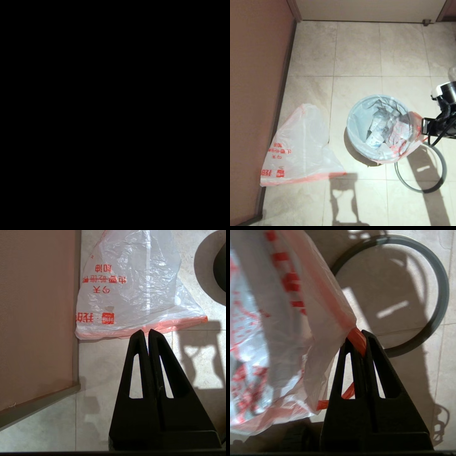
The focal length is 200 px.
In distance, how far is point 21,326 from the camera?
1.074 ft

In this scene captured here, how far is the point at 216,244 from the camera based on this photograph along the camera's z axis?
0.69 metres

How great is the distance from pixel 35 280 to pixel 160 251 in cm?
35.0

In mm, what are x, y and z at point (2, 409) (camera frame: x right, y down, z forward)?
(-145, 88, 280)

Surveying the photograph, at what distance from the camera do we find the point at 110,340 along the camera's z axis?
66.6 cm

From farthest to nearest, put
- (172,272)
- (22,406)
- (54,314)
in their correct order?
(172,272) → (54,314) → (22,406)

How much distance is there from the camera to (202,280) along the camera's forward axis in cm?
67.6

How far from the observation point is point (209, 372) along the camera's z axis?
63.9cm

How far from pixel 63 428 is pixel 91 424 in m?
0.09

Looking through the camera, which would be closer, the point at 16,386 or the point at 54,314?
the point at 16,386

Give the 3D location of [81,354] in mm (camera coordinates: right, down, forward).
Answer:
(-101, 36, 666)

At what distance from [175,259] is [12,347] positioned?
49.5cm

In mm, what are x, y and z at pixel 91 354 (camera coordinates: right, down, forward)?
(-69, 36, 664)

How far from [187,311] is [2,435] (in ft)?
2.25

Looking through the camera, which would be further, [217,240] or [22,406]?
[217,240]

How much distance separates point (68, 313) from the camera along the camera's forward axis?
575 mm

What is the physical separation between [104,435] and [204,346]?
42.3 cm

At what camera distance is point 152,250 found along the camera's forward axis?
55.3 cm

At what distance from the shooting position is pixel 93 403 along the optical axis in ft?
2.12

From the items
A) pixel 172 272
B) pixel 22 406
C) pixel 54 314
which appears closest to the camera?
pixel 22 406

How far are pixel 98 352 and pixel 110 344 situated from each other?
45 millimetres

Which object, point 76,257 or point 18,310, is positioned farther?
point 76,257

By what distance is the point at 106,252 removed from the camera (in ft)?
1.83
